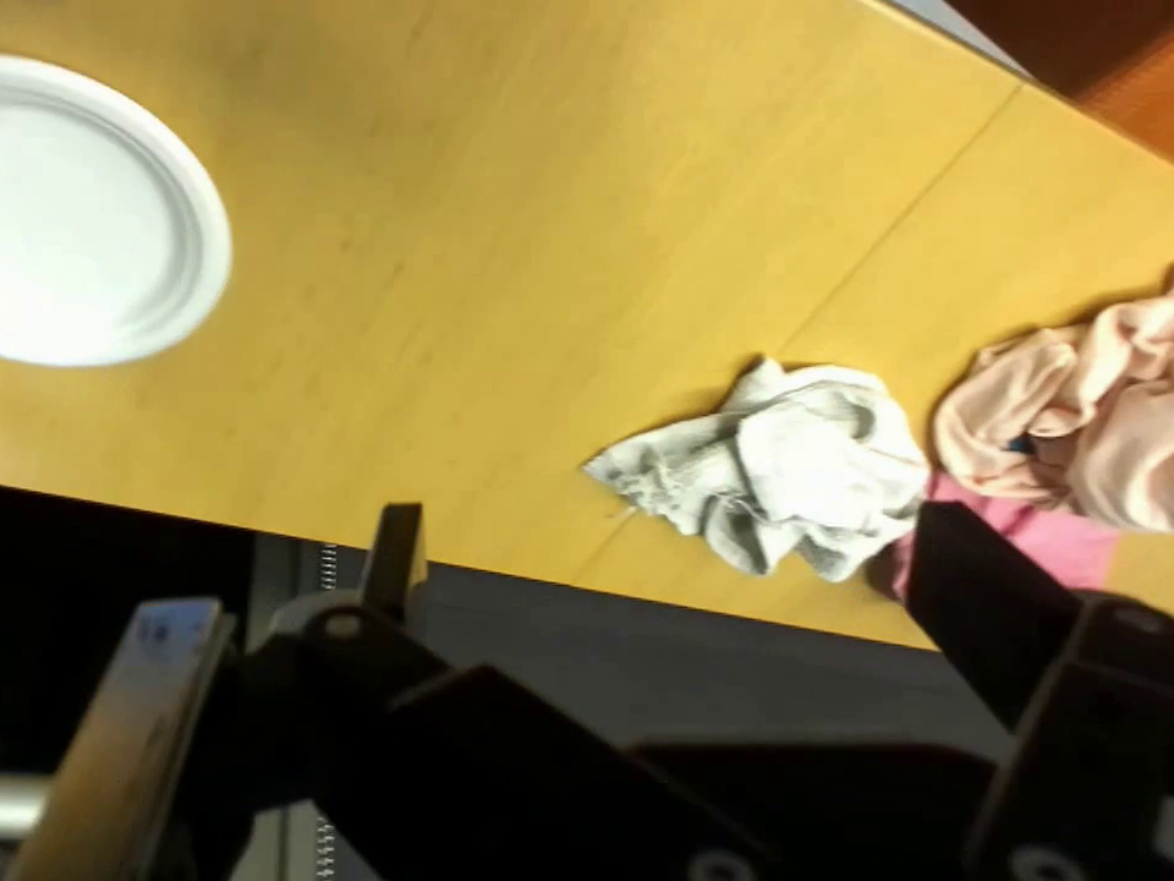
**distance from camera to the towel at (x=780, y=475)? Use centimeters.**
Close to 58.4 centimeters.

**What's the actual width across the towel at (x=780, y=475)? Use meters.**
Around 0.170 meters across.

